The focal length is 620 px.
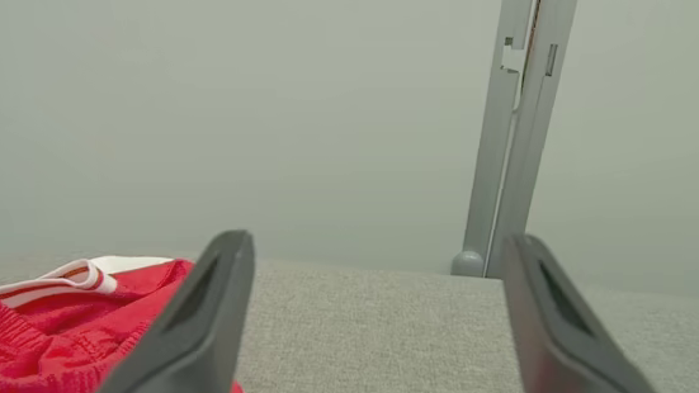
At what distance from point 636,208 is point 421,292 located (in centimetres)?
41.5

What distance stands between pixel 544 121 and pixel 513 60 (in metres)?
0.080

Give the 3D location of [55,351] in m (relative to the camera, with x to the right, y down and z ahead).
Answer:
(-0.118, 0.063, 0.245)

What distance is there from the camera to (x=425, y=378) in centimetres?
33.7

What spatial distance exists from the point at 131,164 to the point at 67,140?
80mm

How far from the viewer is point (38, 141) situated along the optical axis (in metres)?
0.754

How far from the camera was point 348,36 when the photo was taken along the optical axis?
0.687 meters

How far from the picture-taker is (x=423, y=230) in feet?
2.520

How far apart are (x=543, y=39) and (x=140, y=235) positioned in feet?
1.770

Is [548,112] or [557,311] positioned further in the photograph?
[548,112]

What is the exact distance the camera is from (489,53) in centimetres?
68.4

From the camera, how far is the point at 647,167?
0.715 m

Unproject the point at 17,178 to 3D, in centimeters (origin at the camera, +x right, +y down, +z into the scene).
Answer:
(-41.6, -2.2, 77.5)

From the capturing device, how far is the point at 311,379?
0.332 m

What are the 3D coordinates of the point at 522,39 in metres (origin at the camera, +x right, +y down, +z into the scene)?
(0.187, -0.169, 0.677)

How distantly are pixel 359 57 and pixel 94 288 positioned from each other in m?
0.455

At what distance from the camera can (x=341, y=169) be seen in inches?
29.27

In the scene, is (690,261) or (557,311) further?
(690,261)

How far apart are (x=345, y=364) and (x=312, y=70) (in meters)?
0.431

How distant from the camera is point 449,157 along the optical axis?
2.398 feet
